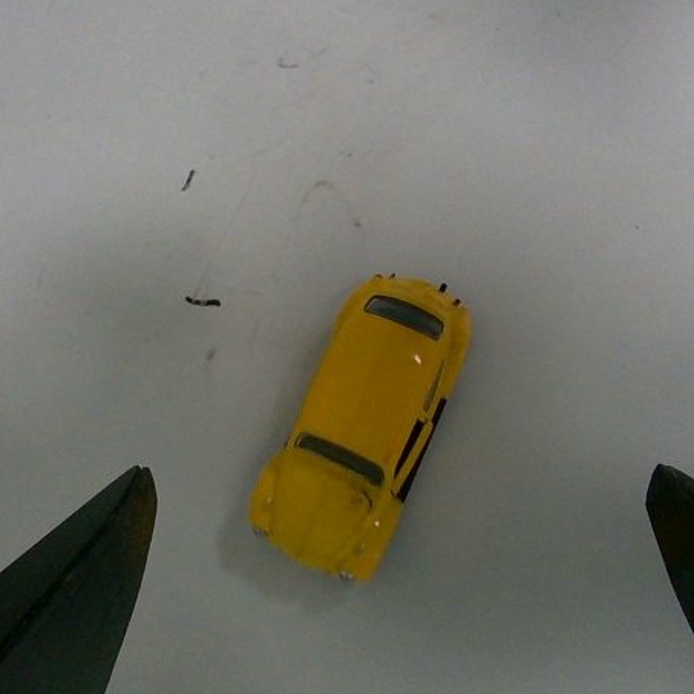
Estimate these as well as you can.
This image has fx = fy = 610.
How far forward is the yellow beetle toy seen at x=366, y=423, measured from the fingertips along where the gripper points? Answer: roughly 6.2 cm
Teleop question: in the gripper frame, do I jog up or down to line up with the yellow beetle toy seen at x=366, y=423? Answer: down
